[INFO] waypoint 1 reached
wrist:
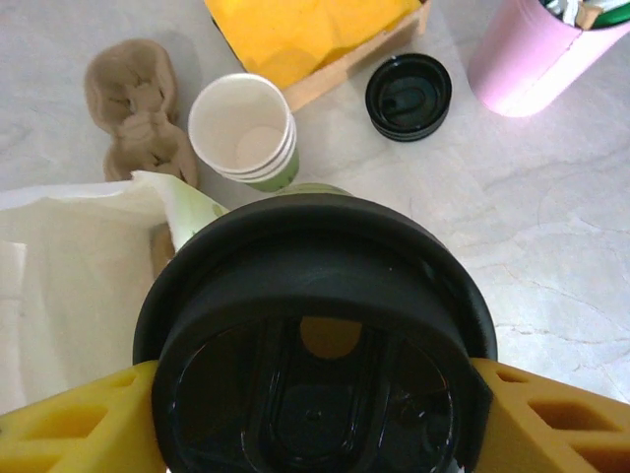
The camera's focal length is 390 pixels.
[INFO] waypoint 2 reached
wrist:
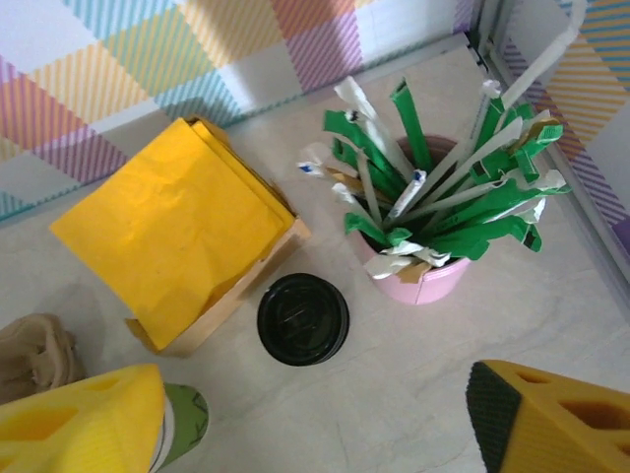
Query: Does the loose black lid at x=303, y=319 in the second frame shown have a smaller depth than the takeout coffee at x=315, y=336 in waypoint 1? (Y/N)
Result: N.
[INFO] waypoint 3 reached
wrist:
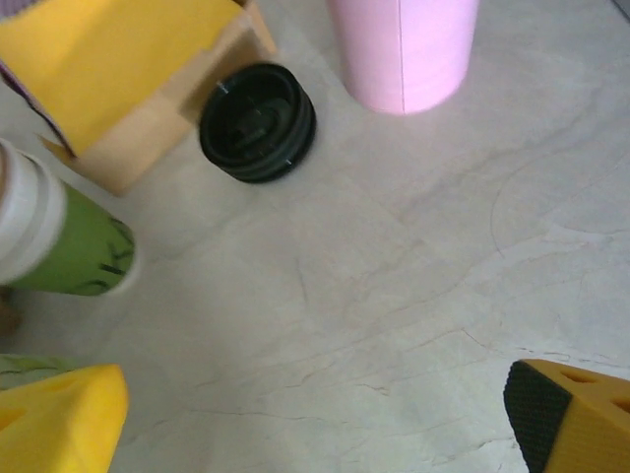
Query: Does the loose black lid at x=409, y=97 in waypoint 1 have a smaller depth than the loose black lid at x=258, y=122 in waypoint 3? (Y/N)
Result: N.
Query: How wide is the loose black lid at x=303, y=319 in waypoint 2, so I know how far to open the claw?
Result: Around 93 mm.
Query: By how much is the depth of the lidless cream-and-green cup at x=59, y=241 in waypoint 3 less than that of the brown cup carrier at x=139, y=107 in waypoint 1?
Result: 242 mm.
